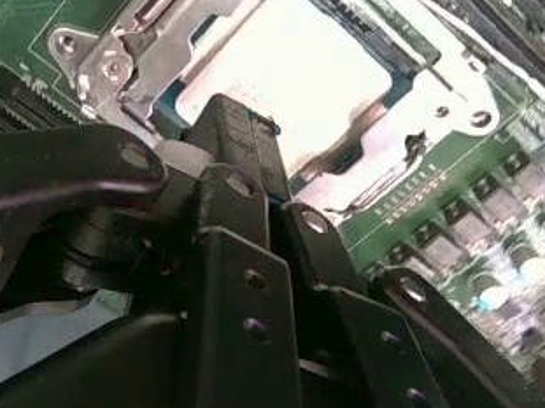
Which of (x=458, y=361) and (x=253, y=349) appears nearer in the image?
(x=253, y=349)

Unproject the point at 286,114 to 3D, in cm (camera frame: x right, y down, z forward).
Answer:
(0.3, -2.3, 17.8)

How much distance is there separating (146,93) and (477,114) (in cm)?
8.8

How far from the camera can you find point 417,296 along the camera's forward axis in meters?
0.12

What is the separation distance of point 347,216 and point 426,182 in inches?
0.93

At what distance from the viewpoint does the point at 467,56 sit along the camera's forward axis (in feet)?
0.59

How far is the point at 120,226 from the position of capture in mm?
106

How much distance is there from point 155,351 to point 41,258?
35 mm

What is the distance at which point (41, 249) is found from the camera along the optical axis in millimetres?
106

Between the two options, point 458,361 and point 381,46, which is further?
point 381,46

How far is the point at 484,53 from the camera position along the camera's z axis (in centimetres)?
18.1

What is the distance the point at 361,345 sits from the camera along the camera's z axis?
9.4 cm

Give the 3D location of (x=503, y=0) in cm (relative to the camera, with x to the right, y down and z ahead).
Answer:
(5.6, -4.9, 17.3)

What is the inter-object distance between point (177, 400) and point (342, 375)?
0.092ft

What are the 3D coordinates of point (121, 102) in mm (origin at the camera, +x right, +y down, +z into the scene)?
(-39, -26, 176)

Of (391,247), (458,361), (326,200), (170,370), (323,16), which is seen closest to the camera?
(170,370)

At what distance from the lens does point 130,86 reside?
0.568 ft

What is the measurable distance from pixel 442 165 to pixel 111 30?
0.10 m

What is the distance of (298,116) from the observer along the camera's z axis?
178 millimetres

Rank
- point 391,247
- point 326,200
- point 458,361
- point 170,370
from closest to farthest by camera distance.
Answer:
point 170,370 < point 458,361 < point 326,200 < point 391,247

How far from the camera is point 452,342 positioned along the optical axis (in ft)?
0.38

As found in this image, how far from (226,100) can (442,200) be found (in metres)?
0.08
